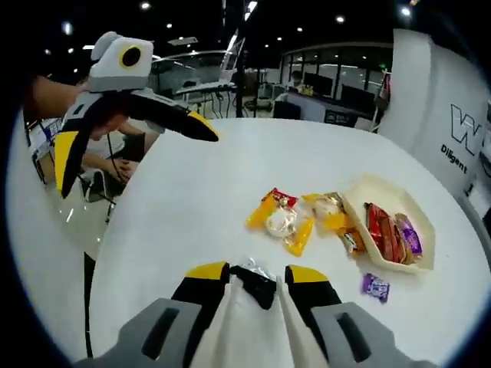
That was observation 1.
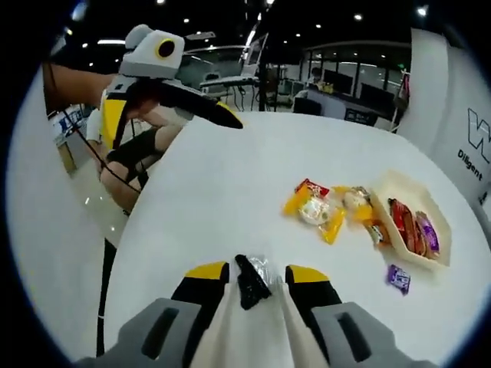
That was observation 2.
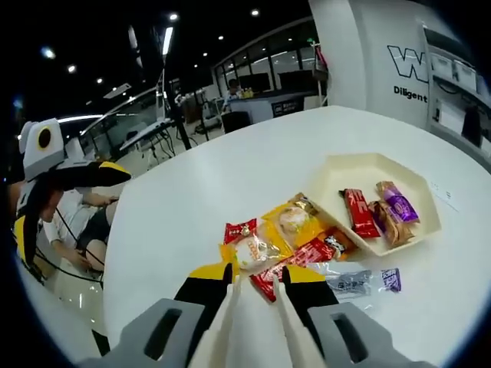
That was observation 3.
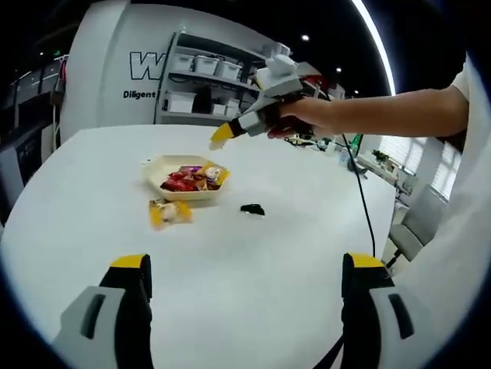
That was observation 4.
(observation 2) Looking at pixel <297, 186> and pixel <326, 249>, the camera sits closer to pixel <326, 249>.
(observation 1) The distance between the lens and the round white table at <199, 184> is 10.1 inches.
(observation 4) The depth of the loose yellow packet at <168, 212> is 10.5 inches.
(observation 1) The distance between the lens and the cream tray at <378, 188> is 10.2 inches.
